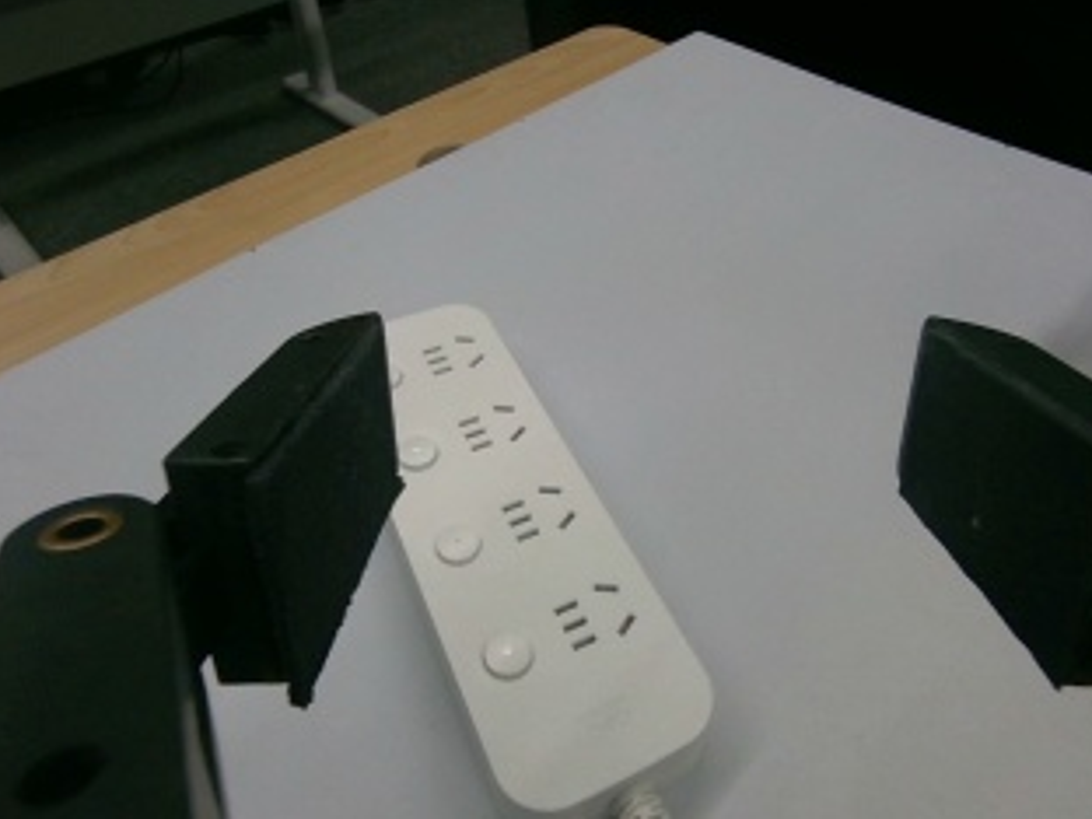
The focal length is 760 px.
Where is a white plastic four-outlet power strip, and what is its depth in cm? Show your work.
Location: (575, 670)
Opposite edges: (426, 607), (617, 530)
Size in pixels = sqrt((617 - 426)**2 + (607 - 530)**2) = 206 px
Real size ~ 6.6 cm
Depth = focal length * real size / size in pixels = 760 * 6.6 / 206 = 24.3 cm
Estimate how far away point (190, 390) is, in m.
0.337
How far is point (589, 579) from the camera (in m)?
0.243
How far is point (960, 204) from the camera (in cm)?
44.5
